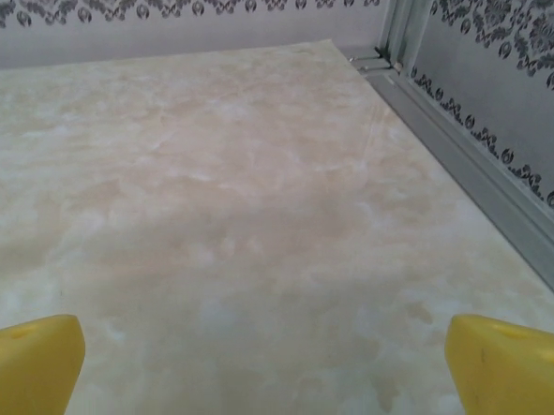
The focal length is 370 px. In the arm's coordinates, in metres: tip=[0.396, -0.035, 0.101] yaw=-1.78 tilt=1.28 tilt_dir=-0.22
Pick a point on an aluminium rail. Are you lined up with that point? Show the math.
Aluminium rail: pixel (471, 167)
Spot straight below the gripper: below the image
Offset right in the image ~ 0.168 m
Offset up in the image ~ 0.183 m
Image right, in the arm's axes = (cos(yaw), sin(yaw)) = (cos(-1.78), sin(-1.78)) = (-0.208, -0.978)
Image up, in the arm's axes = (-sin(yaw), cos(yaw)) = (0.978, -0.208)
Move = offset right * image right + offset up * image up = 0.168 * (-0.208, -0.978) + 0.183 * (0.978, -0.208) = (0.144, -0.202) m
Target = tip + move = (0.396, -0.035) + (0.144, -0.202) = (0.540, -0.237) m
Length of the move = sqrt(0.144**2 + (-0.202)**2) = 0.248 m
Lined up (within 0.02 m)? 0.248 >= 0.02, so no
